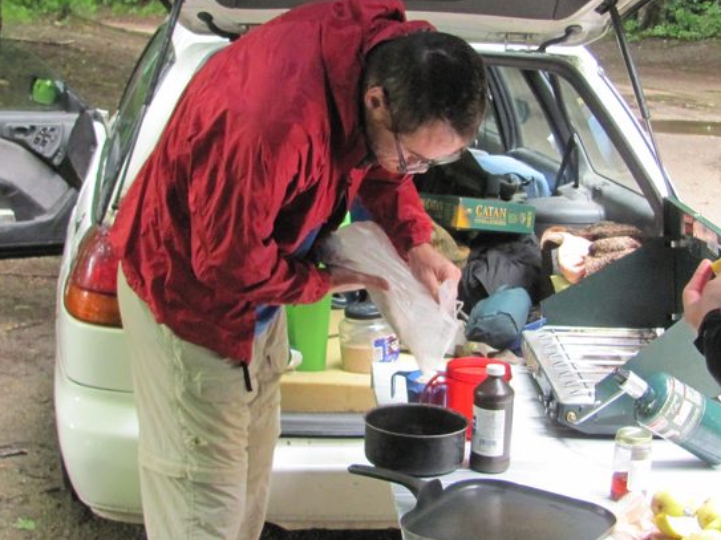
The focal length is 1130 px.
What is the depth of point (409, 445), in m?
2.471
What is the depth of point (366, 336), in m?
3.381
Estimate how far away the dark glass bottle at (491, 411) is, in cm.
250.4
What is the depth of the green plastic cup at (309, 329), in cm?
338.9
